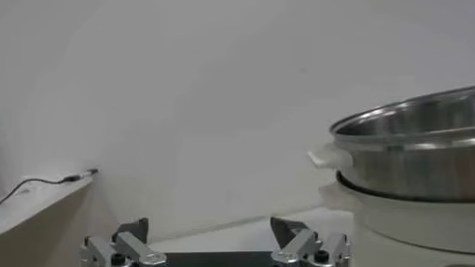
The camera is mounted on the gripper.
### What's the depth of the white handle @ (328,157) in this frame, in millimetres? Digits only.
408

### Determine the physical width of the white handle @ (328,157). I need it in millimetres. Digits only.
56

